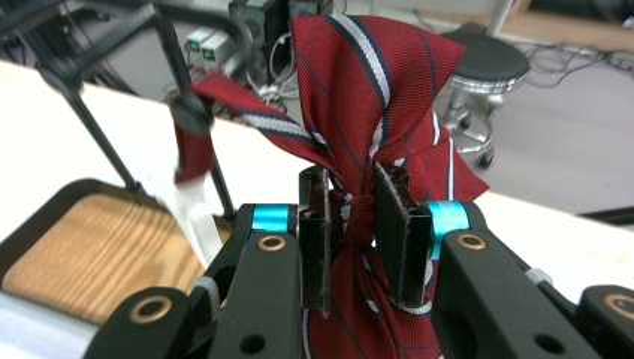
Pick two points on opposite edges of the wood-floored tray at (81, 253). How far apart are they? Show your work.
Real span: about 10.0 cm
Edge pixels: (79, 317), (125, 190)
Span in the image = sqrt((125 - 79)^2 + (317 - 190)^2) = 135 px
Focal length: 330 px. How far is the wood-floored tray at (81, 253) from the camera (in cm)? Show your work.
Distance = focal length * real span / span in the image = 330 * 10.0 / 135 = 24.4 cm
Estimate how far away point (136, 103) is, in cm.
38.8
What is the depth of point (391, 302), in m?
0.099
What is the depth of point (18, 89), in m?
0.400
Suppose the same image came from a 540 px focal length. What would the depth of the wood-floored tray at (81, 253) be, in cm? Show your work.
Distance = focal length * real span / span in the image = 540 * 10.0 / 135 = 40.0 cm
